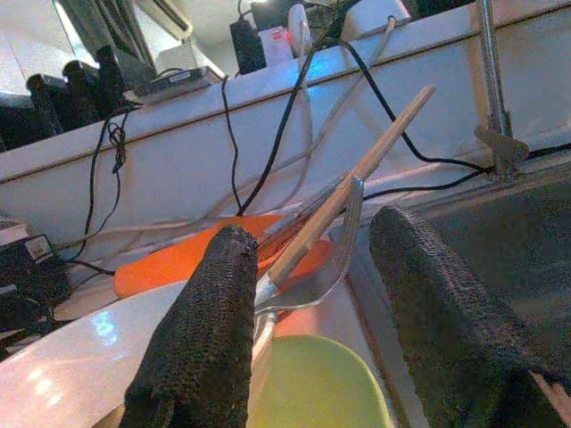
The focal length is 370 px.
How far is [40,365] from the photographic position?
209 millimetres

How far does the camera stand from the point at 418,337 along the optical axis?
7.2 centimetres

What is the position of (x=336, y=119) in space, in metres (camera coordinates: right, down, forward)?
(0.068, -0.137, 0.505)

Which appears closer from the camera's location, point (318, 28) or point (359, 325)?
point (359, 325)

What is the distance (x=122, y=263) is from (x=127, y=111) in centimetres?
22.6

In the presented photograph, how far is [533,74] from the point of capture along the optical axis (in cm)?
49.2

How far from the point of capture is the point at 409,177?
520 mm

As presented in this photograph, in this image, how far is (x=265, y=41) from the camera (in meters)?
0.537

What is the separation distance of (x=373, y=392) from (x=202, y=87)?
439 millimetres

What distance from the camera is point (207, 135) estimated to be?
517mm

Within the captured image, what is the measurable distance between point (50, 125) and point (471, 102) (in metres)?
0.638

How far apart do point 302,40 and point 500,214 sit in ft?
1.132

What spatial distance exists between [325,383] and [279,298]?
59mm

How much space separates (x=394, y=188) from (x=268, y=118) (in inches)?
8.20

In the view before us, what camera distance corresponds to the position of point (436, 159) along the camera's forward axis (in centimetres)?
47.3

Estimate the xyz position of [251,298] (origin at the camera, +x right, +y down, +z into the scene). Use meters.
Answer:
(-0.009, 0.019, 0.087)

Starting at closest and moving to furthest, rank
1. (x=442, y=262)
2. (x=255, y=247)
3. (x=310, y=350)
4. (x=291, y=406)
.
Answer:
(x=442, y=262), (x=255, y=247), (x=291, y=406), (x=310, y=350)

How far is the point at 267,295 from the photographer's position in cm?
16.4

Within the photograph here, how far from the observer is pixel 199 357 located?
60 millimetres

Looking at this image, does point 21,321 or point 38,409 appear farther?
point 21,321

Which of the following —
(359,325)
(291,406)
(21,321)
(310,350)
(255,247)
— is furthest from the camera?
(21,321)

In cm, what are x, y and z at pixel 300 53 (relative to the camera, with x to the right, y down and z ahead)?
(1.6, -22.1, 48.4)
